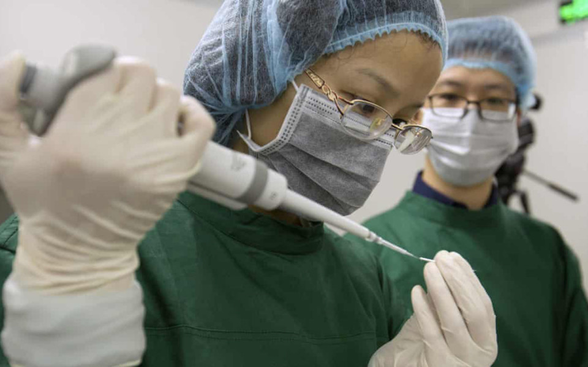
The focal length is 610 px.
Is the blue surgical cap at x=495, y=51 nearer to the camera than the mask ear loop at x=247, y=112, or the other way round?
=> the mask ear loop
Let me check the distance from the grey face mask at x=323, y=155 to the mask ear loop at x=247, y=112. [millimeters] Roughly is fine.
=> 85 millimeters
Camera-to-white face mask at x=469, y=145 range? [millimeters] Roughly is fine.
=> 877 millimeters
